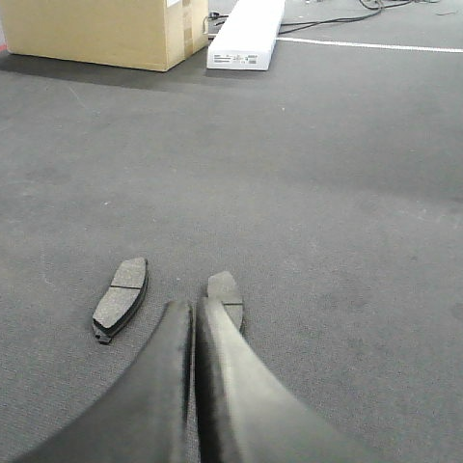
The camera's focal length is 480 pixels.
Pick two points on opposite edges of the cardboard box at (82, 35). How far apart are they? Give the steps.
Actual size ≈ 50.6 cm
Endpoints: (5, 35), (206, 35)
Apparent size = 206 − 5 = 201 px
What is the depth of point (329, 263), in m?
0.51
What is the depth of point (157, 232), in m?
0.57
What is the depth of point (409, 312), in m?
0.45
